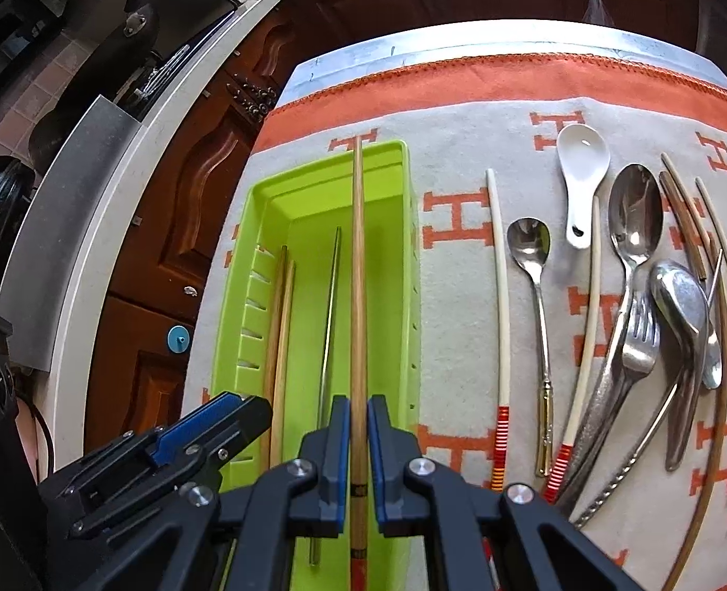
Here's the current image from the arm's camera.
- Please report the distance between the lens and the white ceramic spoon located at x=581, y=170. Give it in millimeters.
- 167 millimeters
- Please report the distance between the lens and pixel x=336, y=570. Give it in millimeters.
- 142 millimeters
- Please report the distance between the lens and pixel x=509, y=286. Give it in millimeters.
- 168 millimeters
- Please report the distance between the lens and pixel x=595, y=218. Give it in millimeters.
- 156 millimeters
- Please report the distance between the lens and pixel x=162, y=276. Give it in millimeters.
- 352 millimeters
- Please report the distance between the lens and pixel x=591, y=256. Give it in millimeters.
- 152 millimeters
